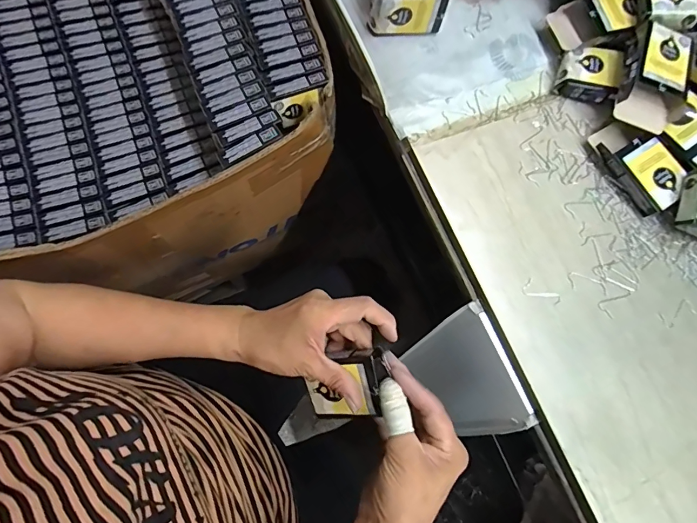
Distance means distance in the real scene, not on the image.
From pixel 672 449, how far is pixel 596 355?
0.317ft

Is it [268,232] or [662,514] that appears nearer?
[662,514]

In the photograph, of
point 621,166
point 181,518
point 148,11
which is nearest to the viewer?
point 181,518

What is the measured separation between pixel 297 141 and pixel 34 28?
15.16 inches

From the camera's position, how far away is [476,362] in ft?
1.33

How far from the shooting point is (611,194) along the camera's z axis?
43.2 centimetres

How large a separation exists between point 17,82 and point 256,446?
0.52 m

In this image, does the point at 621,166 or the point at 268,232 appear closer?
the point at 621,166

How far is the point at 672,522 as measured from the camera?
0.35m

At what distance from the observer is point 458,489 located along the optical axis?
944 millimetres

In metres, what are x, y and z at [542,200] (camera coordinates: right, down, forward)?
(0.192, -0.061, 0.425)

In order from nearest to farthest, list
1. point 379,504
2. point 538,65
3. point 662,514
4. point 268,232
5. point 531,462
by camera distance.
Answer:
point 379,504 → point 662,514 → point 538,65 → point 268,232 → point 531,462

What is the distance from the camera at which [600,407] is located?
14.47 inches

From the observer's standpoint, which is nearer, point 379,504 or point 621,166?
point 379,504

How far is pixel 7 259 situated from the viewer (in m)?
0.40

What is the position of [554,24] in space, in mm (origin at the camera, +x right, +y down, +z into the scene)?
(228, -262, 475)

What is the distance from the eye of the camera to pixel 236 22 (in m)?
0.50

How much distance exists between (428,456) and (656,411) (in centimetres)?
21.5

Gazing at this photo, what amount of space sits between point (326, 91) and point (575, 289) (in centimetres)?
33.5

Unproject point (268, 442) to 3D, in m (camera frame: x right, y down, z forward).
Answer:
(-0.082, 0.186, 0.439)

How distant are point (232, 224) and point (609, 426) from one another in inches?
19.08

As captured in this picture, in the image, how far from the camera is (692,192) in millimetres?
397

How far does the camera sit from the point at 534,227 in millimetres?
412
